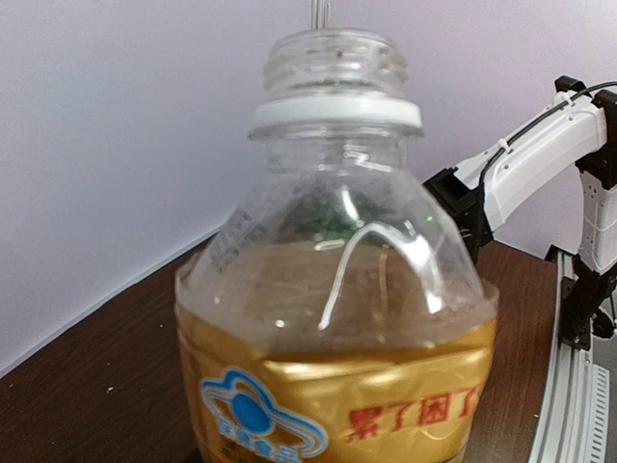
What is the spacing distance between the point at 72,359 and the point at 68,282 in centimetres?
13.9

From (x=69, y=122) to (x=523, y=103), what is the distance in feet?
2.80

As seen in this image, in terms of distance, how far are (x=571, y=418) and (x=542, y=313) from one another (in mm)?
215

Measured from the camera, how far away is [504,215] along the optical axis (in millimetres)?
272

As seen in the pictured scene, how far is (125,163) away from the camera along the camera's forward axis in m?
0.49

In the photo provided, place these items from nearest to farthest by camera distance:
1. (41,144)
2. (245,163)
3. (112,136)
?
(41,144), (112,136), (245,163)

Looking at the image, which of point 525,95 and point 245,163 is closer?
point 525,95

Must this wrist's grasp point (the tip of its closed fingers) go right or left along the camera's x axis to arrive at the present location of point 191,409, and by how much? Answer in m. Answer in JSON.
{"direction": "left", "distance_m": 0.166}

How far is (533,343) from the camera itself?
0.44 metres

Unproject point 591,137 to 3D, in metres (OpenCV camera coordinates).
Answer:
(0.278, -0.105, 0.235)

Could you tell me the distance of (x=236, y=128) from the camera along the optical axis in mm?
681

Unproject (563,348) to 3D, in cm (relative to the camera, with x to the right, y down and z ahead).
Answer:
(42.3, 18.4, 42.6)

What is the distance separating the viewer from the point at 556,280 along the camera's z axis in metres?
0.57

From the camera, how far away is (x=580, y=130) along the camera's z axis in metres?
0.23

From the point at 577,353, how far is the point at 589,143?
38.1cm

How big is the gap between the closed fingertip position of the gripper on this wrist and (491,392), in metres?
0.41

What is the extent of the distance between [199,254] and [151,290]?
122 mm

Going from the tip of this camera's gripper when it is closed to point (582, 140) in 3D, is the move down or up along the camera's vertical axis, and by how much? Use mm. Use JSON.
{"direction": "up", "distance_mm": 154}

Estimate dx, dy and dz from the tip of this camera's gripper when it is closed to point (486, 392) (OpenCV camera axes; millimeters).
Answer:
(238, 160, 289)

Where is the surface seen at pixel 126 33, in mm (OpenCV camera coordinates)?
(-315, -344, 397)

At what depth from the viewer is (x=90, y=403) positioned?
13.69 inches

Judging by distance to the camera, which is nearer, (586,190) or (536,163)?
(536,163)

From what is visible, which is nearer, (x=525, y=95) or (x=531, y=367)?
(x=531, y=367)

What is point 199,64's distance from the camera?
0.54m

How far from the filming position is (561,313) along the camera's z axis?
486 millimetres

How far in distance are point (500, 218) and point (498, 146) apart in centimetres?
7.2

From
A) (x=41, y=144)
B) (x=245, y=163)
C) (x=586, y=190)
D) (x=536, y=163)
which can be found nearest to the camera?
(x=536, y=163)
